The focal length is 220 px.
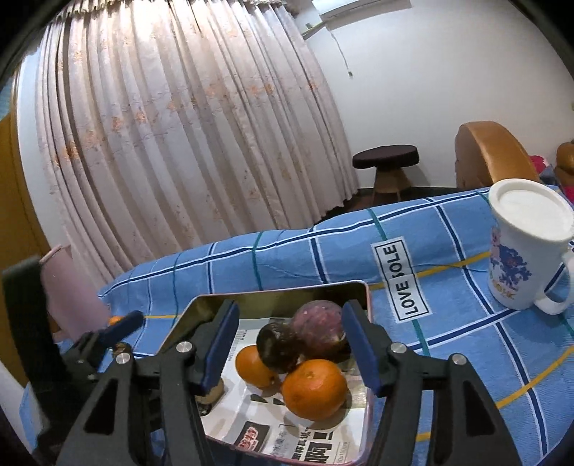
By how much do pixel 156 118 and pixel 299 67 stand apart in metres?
1.43

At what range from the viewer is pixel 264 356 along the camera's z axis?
143 mm

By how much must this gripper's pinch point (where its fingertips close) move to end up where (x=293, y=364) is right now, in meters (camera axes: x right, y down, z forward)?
(0.002, 0.048, 0.014)

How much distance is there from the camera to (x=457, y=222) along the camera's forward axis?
194mm

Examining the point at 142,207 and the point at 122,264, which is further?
the point at 142,207

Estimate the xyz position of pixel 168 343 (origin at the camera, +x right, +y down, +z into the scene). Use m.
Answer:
(-0.128, 0.102, 0.190)

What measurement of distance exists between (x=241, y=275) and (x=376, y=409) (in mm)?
213

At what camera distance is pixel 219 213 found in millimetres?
1232

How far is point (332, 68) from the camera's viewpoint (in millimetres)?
1719

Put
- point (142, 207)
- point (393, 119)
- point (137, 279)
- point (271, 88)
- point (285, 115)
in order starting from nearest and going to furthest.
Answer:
point (137, 279), point (142, 207), point (271, 88), point (285, 115), point (393, 119)

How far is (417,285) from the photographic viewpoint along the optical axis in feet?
0.64

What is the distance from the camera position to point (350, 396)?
134 millimetres

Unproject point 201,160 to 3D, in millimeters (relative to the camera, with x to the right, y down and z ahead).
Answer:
(-503, -492, 1115)

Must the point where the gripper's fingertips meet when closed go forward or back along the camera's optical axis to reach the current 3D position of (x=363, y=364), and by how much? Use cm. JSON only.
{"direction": "back", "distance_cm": 5.3}

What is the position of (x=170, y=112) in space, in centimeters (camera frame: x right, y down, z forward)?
(-64.7, -73.6, 90.4)

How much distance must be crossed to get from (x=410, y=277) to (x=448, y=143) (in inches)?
87.47

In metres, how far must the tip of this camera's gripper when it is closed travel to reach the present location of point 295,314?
0.05

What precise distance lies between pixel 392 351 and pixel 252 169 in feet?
4.51

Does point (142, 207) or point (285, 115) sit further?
point (285, 115)

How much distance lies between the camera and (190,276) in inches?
12.01

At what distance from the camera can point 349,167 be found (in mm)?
2199

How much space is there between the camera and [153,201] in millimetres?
914

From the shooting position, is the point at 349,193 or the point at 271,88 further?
the point at 349,193

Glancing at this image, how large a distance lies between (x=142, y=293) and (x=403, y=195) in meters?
2.00

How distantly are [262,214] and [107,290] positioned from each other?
1.06 m

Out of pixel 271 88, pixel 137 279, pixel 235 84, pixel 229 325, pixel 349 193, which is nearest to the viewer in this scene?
pixel 229 325

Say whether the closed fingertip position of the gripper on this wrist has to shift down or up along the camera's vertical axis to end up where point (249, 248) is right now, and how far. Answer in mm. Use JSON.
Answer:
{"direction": "up", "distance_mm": 34}
